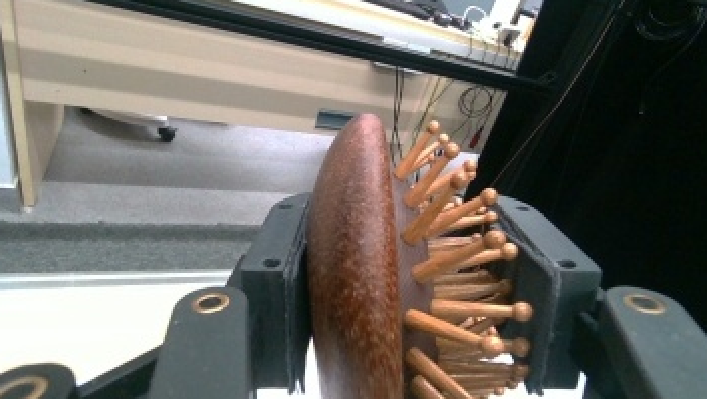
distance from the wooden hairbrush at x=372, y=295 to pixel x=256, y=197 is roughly 158 centimeters
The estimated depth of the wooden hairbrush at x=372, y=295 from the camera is 7 centimeters.
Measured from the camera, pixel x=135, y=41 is 112 centimeters away.
